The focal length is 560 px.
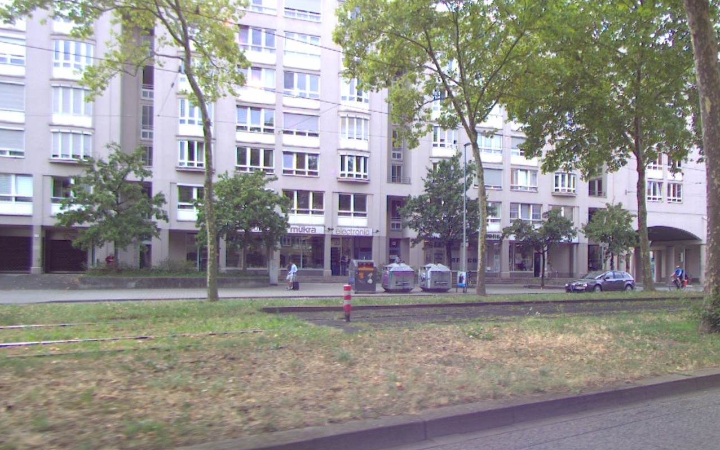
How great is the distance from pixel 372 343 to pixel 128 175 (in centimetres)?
3325

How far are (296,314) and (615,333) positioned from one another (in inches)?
260

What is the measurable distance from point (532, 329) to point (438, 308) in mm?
5999

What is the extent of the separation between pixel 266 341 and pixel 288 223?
31.7m

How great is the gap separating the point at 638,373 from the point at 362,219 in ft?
115

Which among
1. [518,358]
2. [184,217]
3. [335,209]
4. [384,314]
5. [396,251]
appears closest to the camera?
[518,358]

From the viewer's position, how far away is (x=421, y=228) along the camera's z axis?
139 ft

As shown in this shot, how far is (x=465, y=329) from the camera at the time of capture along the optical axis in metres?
9.33

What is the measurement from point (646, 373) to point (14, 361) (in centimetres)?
731

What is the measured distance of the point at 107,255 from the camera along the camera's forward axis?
118 ft

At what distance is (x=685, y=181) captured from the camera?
167 ft

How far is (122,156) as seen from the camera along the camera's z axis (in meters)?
31.8

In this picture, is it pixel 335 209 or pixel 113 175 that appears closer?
pixel 113 175

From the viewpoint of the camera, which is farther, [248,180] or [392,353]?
[248,180]

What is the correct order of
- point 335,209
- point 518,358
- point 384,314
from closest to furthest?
1. point 518,358
2. point 384,314
3. point 335,209

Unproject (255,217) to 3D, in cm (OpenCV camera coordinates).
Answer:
(-622, -40, 3378)

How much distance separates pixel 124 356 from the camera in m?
6.95

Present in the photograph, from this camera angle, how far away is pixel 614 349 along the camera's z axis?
25.5 ft

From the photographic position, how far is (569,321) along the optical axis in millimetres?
10564

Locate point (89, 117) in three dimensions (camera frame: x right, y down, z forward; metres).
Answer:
(-16.94, -6.45, 36.62)

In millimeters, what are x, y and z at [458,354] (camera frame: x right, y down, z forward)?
(1341, 1692, 7361)

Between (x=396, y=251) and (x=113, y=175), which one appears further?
(x=396, y=251)

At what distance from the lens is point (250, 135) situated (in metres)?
39.5
